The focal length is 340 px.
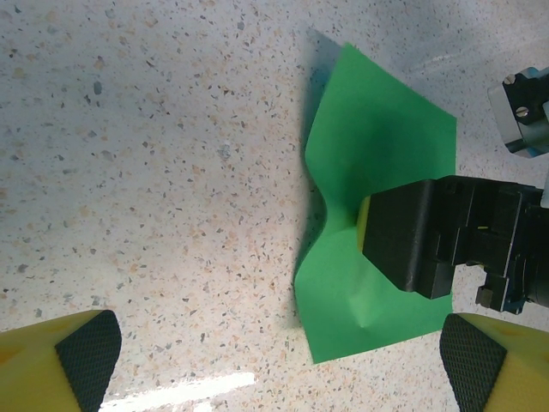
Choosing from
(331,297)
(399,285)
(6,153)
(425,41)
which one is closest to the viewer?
(6,153)

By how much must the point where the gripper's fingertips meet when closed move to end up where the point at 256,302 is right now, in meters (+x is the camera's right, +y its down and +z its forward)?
(-0.011, 0.019, 0.092)

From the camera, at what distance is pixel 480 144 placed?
0.351m

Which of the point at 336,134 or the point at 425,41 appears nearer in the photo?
the point at 336,134

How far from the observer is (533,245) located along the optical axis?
0.523 ft

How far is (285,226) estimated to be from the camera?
0.648ft

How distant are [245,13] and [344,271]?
16.8 cm

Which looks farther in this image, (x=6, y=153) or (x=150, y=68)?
(x=150, y=68)

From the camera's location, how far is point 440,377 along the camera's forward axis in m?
0.297

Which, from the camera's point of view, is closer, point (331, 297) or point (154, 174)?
point (154, 174)

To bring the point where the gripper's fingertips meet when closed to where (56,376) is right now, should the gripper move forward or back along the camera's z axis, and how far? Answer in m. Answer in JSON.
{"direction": "back", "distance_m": 0.024}

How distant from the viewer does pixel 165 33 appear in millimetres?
158

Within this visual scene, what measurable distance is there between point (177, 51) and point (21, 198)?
94 millimetres

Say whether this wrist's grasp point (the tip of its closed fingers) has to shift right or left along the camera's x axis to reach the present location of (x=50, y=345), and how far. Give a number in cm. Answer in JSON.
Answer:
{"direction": "left", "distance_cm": 4.8}

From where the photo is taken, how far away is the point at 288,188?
7.86 inches

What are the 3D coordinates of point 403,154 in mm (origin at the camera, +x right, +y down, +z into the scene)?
(98, -39, 252)

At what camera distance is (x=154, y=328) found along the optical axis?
15.3 centimetres

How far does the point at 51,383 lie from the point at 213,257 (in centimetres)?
10.5

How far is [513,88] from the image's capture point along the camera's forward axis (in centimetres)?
17.5

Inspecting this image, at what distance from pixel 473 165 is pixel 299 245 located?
0.791 feet

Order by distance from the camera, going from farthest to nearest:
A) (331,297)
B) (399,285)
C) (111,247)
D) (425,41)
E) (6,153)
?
(425,41)
(331,297)
(399,285)
(111,247)
(6,153)

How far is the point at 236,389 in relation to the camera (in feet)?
0.581

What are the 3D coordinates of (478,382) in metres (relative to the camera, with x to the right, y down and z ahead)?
(0.047, 0.041, 0.077)

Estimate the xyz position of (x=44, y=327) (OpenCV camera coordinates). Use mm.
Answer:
(-54, 29, 78)

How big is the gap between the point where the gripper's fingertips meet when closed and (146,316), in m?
0.084

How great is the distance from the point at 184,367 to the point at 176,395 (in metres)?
0.013

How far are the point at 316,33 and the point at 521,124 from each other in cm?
13.0
